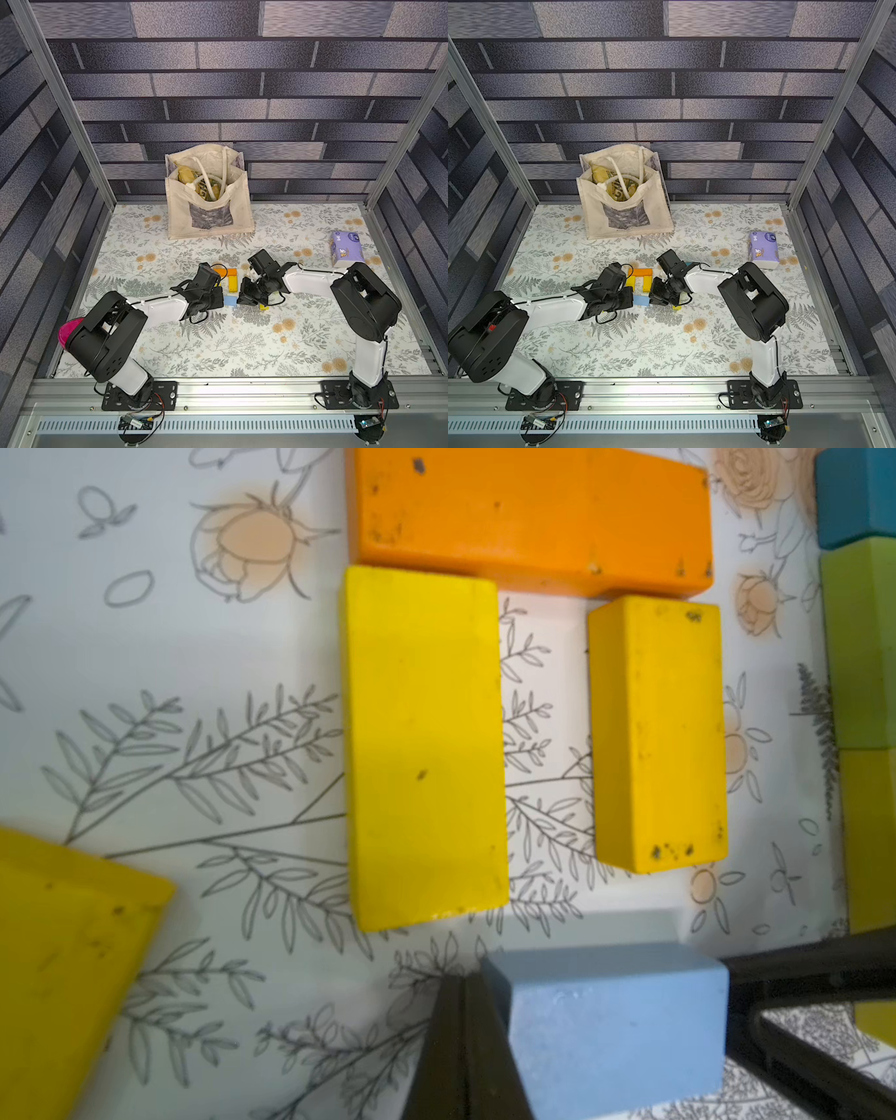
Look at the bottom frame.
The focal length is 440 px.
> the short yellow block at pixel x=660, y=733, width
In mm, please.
32 mm or so.
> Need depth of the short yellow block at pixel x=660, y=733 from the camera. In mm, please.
The camera is 102 mm from the short yellow block at pixel x=660, y=733.
